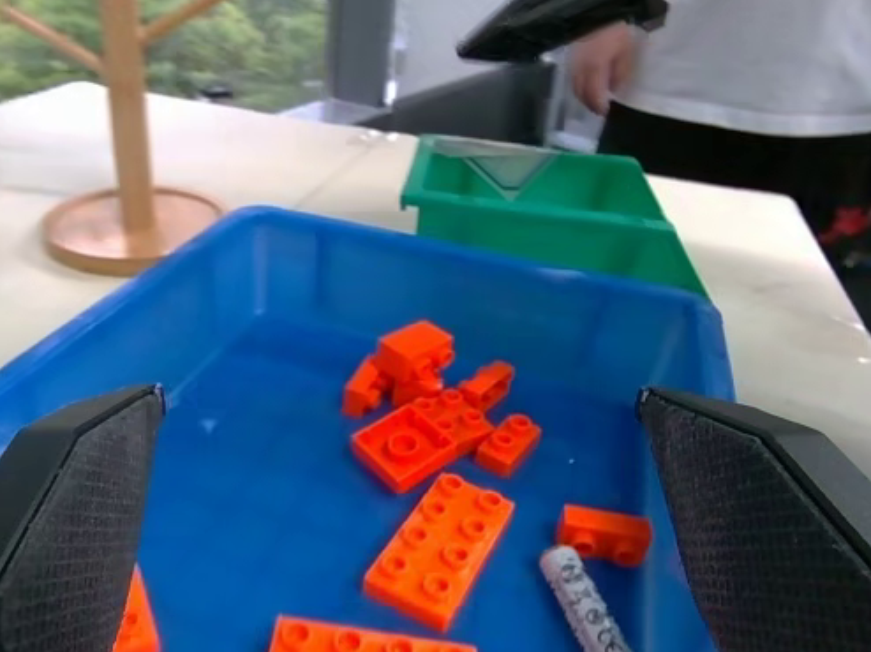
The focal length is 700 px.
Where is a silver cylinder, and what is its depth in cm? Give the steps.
Pixel: (588, 614)
Endpoints: (568, 624), (607, 604)
Apparent size = √((607 − 568)² + (624 − 604)²) = 44 px
Physical size ≈ 1.4 cm
Distance from the camera = focal length × physical size ÷ apparent size = 700 × 1.4 ÷ 44 = 22.3 cm
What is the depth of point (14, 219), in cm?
50.0
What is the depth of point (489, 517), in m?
0.254
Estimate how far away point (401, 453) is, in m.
0.274
